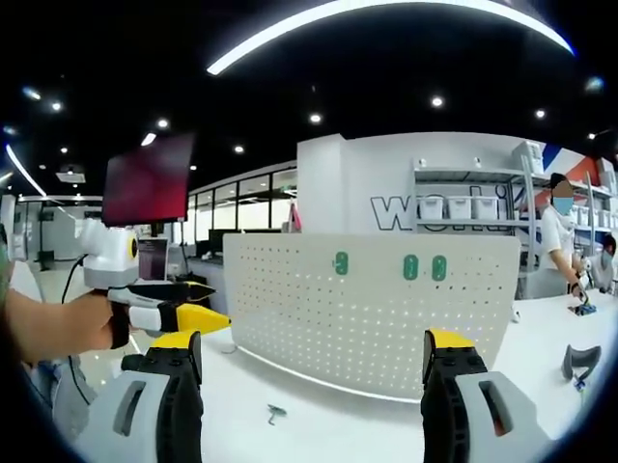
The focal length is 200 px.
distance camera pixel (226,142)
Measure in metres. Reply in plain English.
Looking through the camera, pixel (226,142) is about 3.68 meters away.

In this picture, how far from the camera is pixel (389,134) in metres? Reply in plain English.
The camera is separated from pixel (389,134) by 2.55 meters.

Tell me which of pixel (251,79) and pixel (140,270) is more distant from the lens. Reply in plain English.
Of pixel (251,79) and pixel (140,270), the one farther from the camera is pixel (251,79).

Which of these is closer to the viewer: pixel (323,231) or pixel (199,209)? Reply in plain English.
Of pixel (199,209) and pixel (323,231), the one nearer the lens is pixel (323,231).

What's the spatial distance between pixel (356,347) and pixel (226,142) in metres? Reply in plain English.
The real-world distance between pixel (356,347) and pixel (226,142) is approximately 4.42 meters.

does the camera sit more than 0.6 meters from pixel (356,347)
no

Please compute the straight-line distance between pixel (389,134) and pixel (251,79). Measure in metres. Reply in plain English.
Straight-line distance, pixel (389,134) to pixel (251,79): 2.09 meters.

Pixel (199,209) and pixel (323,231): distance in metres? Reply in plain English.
Going straight from pixel (199,209) to pixel (323,231) covers 4.60 meters.

